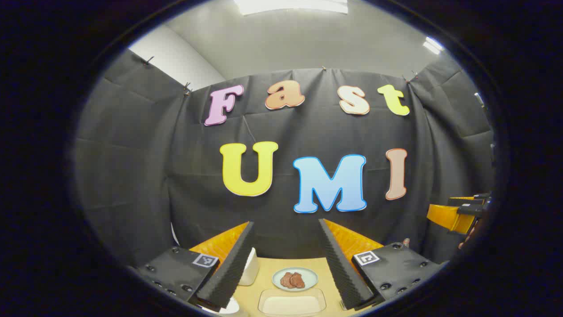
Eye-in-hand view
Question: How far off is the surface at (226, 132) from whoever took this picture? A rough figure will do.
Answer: The camera is 33 inches from the surface at (226, 132).

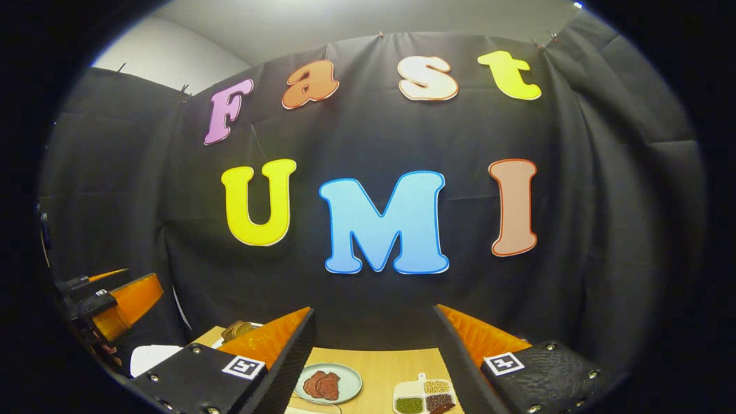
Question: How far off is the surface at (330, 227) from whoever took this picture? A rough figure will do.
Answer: The camera is 24 inches from the surface at (330, 227).

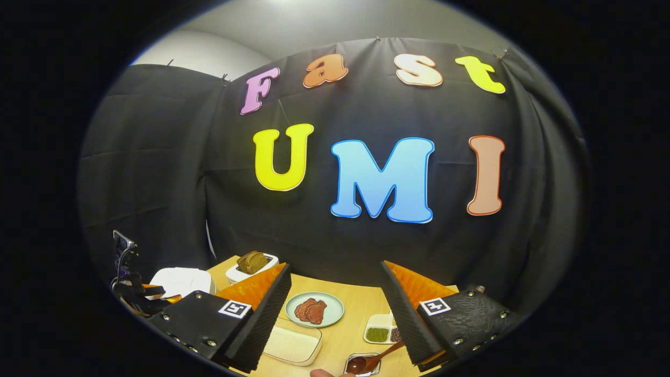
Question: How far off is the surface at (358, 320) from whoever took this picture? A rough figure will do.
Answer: The camera is 15 inches from the surface at (358, 320).

